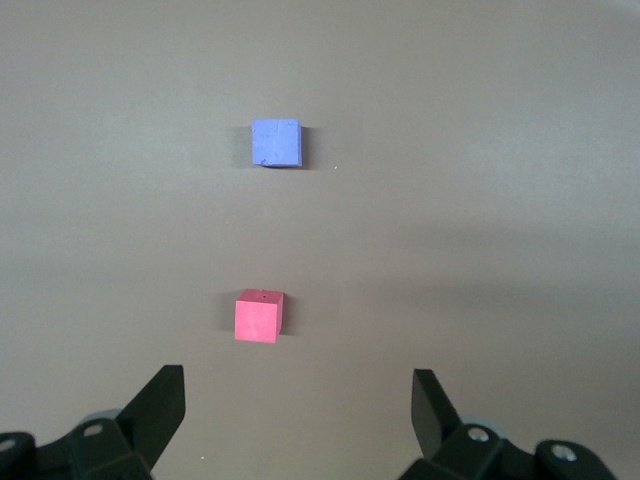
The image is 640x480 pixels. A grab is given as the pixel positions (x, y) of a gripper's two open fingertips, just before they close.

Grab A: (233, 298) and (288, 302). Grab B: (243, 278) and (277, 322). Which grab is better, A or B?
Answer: A

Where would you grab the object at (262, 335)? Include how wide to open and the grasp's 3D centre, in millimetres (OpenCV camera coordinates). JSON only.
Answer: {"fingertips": [[231, 318], [289, 311]], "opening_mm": 88, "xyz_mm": [-94, 106, 580]}

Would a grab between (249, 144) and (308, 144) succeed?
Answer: Yes

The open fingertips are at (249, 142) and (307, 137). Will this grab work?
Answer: Yes

